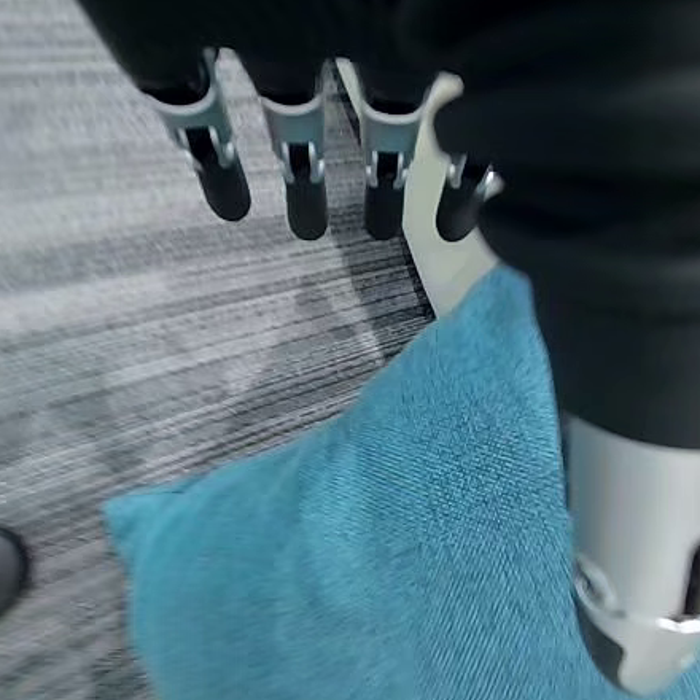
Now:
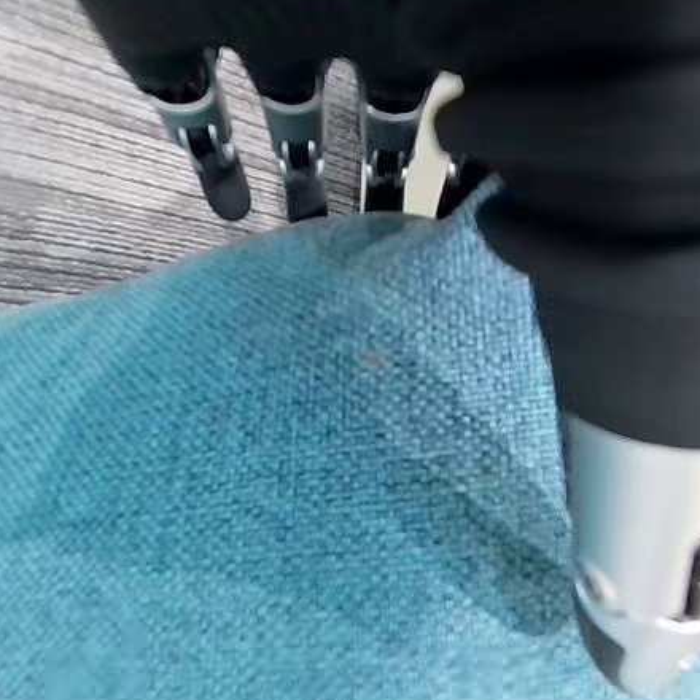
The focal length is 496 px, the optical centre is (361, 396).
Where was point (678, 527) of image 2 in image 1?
on the gripper
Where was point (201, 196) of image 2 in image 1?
[307, 320]
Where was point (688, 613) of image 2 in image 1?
on the gripper
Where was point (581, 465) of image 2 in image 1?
on the gripper
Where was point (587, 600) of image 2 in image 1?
on the gripper
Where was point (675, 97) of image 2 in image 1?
on the gripper
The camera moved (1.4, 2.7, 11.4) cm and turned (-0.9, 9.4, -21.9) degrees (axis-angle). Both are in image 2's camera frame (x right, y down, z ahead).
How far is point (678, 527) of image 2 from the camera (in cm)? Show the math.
In image 1: it moves with the camera, so can't triangulate
Estimated depth ≈ 6.0 cm
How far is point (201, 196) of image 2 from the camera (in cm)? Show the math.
In image 1: (307, 320)
Lens distortion: small
With the camera's turn undone = (307, 320) rotated by (0.9, -9.4, 21.9) degrees = (259, 279)
Parallax in y = 279 − 196 = 83 px
Pixels from centre = 279 − 396 = -117 px
Depth = (focal length × move down − pixels from centre × move ahead) / parallax = (496 × 2.7 − (-117) × 11.4) / 83 = (1339.2 − (-1333.8)) / 83 = 2673 / 83 = 32.2 cm
